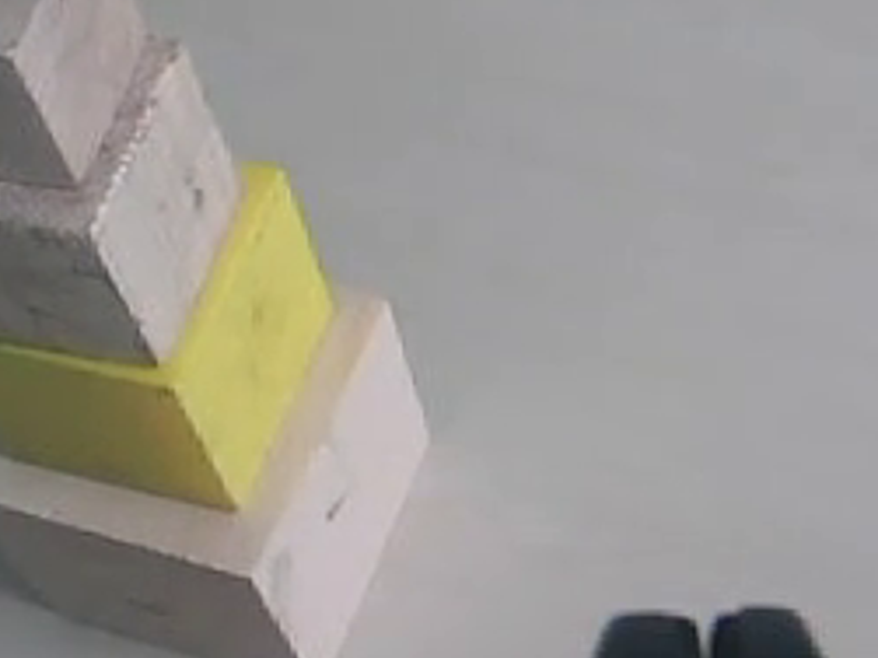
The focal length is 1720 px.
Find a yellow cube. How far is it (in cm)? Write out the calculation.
Location: (180, 425)
Edge pixels: (9, 453), (328, 291)
Span in pixels = sqrt((328 - 9)**2 + (453 - 291)**2) = 358 px
Real span ~ 8.3 cm
Depth = focal length * real span / span in pixels = 1720 * 8.3 / 358 = 39.9 cm
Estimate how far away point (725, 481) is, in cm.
50.1
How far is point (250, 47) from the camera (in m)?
0.60
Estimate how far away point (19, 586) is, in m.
0.49
